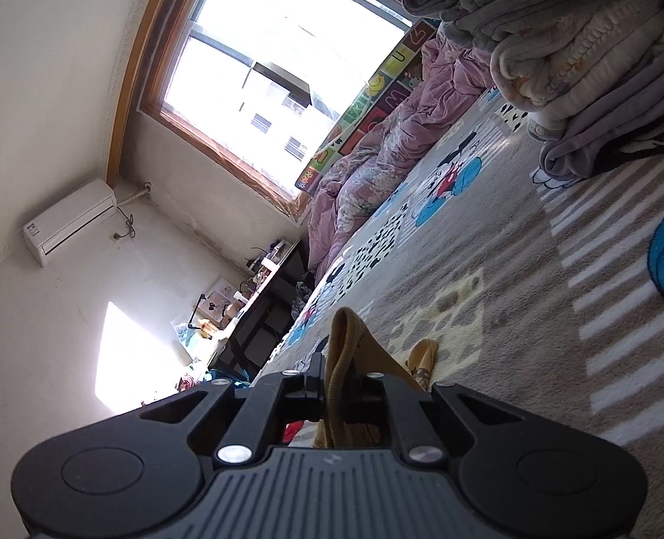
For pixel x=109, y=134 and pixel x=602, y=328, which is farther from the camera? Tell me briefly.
Pixel x=109, y=134 is further.
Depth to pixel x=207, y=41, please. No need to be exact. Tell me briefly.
Depth: 1.63 m.
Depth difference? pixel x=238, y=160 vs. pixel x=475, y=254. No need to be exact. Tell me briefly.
Depth difference is 1.72 m.
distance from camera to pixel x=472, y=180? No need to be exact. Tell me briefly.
It's 0.50 m away.
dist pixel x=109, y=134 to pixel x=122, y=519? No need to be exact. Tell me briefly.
Roughly 2.84 m in a straight line.
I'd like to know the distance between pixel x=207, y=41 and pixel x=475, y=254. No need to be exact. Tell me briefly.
It comes to 2.19 m.
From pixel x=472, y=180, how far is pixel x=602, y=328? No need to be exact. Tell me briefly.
Approximately 0.42 m.
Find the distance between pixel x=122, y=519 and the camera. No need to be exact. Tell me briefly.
About 0.03 m from the camera.
